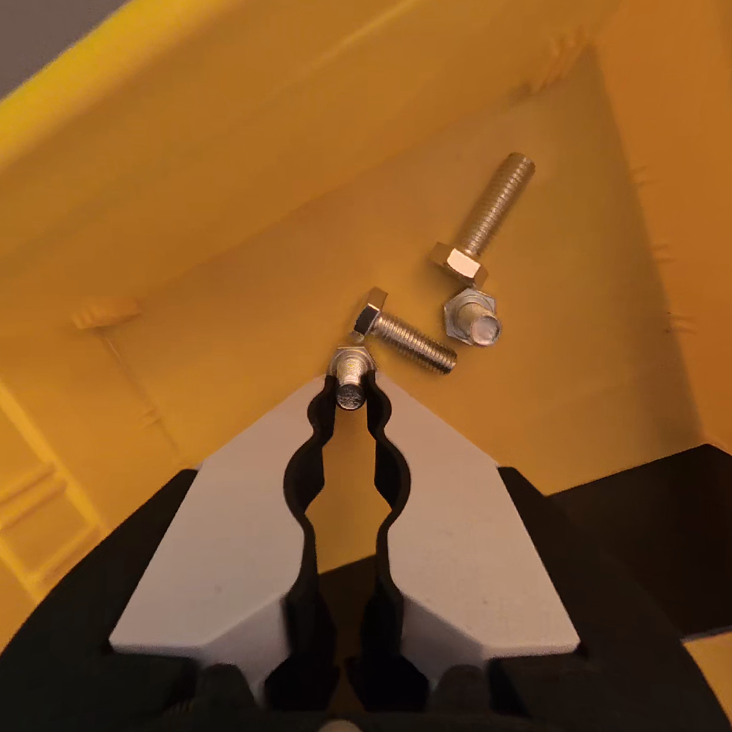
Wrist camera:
### I want to know how far the surface at [420, 247] is from the surface at [236, 48]. In cm, please. Return JSON.
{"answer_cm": 9.9}

### Range to the surface at [121, 202]? In cm, please. Return JSON.
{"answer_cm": 9.6}

### Please estimate how far the surface at [613, 658] lies from the surface at [121, 202]. In cm, please. Return JSON.
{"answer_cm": 11.3}

